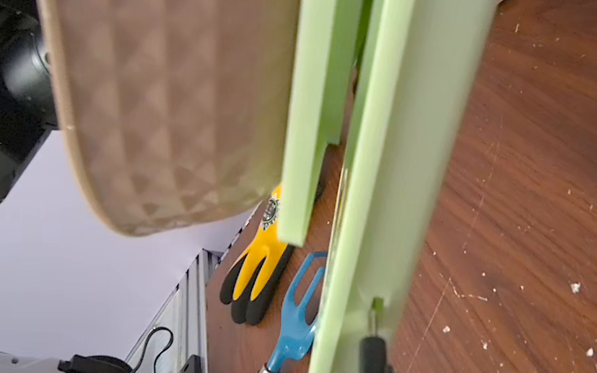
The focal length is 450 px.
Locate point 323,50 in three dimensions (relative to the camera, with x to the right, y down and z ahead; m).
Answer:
(0.005, -0.023, 0.081)

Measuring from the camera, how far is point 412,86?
7.5cm

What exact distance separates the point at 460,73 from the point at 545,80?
11.33 inches

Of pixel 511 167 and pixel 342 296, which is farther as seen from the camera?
pixel 511 167

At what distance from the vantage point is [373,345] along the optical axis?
0.09m

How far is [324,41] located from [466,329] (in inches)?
9.96

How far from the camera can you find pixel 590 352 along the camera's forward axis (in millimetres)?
214

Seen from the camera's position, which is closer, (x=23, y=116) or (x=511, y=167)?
(x=23, y=116)

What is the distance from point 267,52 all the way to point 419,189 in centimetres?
3.8

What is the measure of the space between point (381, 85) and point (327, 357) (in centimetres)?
7.0

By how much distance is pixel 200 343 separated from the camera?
24.62 inches

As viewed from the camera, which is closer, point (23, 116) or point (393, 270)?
point (393, 270)

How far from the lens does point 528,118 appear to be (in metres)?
0.31

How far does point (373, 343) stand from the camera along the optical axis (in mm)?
94

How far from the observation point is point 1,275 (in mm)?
763

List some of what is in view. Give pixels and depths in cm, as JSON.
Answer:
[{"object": "black plug", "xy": [371, 358], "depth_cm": 9.2}]

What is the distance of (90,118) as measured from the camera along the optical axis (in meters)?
0.09

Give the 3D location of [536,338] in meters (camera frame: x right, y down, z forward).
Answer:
(0.135, 0.079, 0.241)
